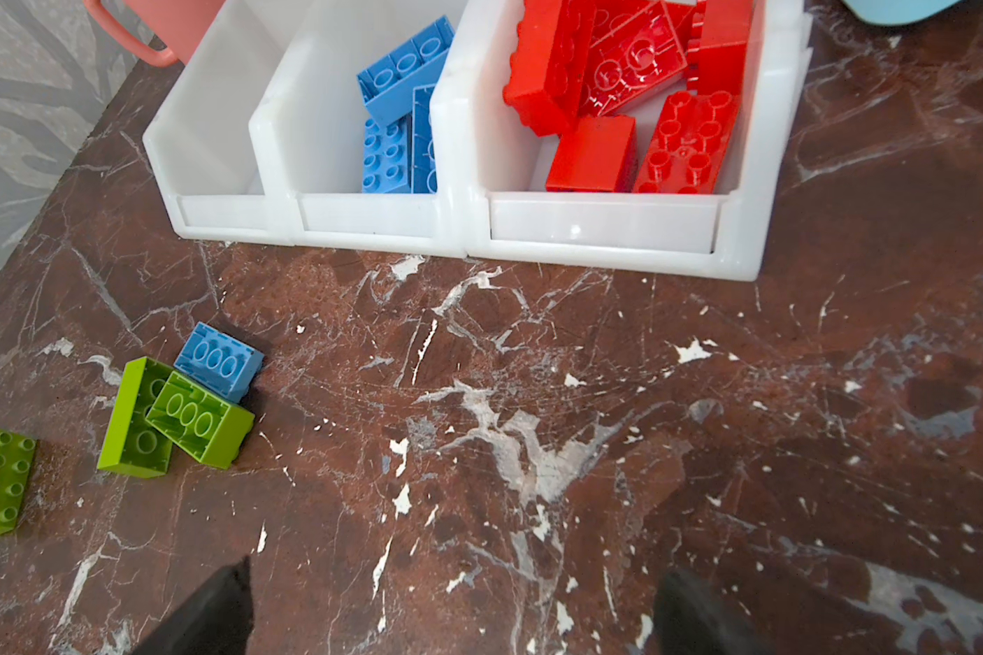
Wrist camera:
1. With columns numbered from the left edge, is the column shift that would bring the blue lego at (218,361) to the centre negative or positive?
positive
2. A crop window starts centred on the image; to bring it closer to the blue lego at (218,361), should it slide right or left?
left
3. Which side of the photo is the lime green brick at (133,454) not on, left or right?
right
